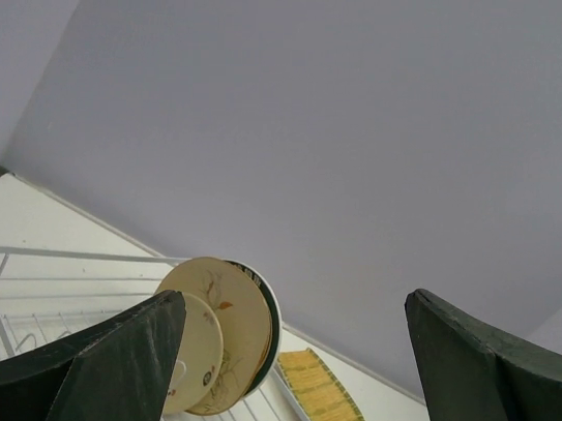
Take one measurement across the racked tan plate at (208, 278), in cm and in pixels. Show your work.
Physical size ≈ 19.0 cm
Edge pixels: (203, 257), (237, 400)
Apparent size = sqrt((237 - 203)^2 + (400 - 257)^2) = 147 px
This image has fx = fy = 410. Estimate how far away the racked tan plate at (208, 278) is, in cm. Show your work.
Depth = focal length * physical size / apparent size = 410 * 19.0 / 147 = 53.0 cm
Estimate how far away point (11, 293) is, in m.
0.51
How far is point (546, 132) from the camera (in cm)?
78.0
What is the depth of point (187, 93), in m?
0.67
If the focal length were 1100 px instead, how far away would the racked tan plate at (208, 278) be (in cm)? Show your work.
Depth = focal length * physical size / apparent size = 1100 * 19.0 / 147 = 142.2 cm
